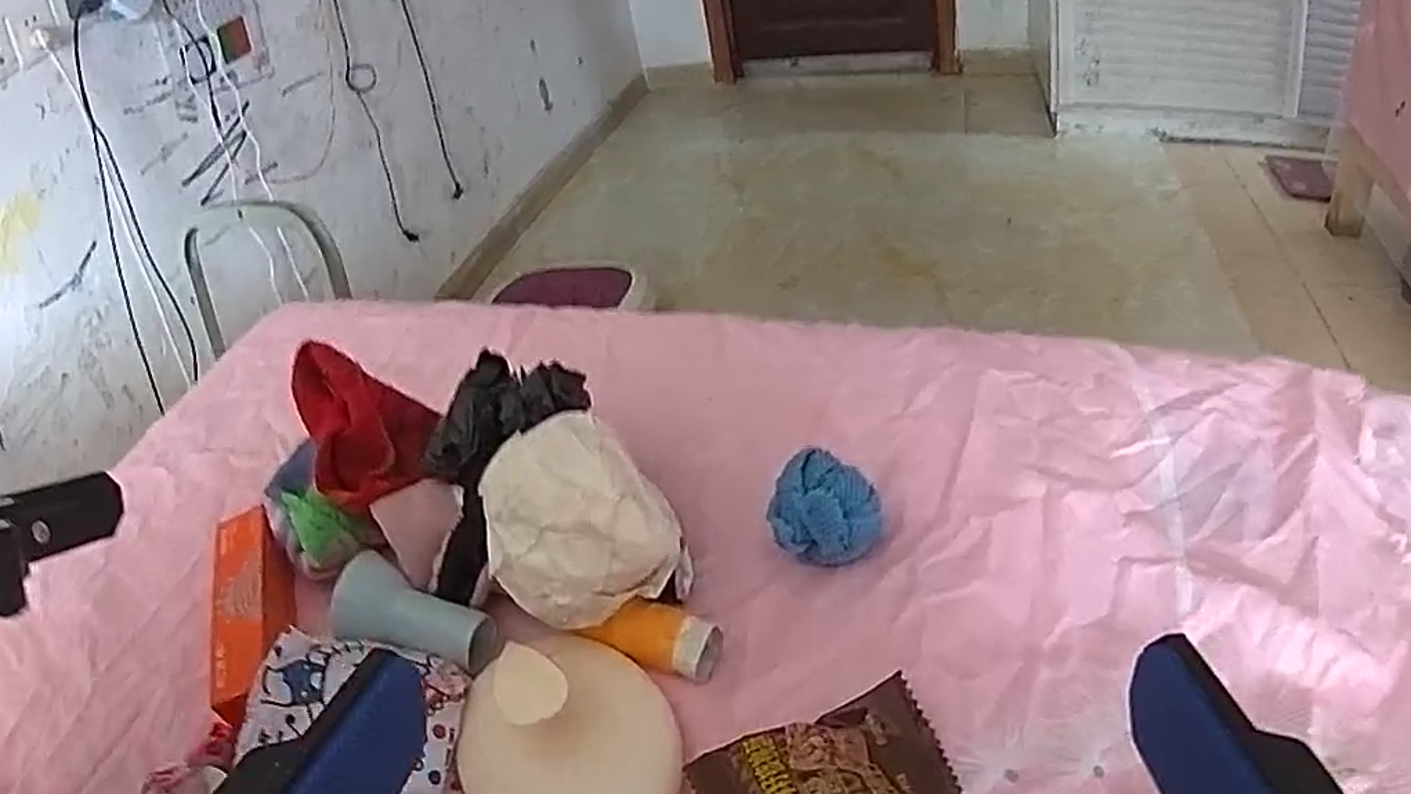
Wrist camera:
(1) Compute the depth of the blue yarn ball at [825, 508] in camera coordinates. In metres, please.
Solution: approx. 0.244 m
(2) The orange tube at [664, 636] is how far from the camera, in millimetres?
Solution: approx. 231 mm
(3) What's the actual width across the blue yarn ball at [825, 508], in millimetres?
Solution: approx. 36 mm
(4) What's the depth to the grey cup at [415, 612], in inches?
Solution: approx. 9.3 in
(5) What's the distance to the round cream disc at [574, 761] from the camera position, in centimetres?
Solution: approx. 20.6 cm
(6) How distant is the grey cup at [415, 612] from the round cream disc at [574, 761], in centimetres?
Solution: approx. 7.1 cm
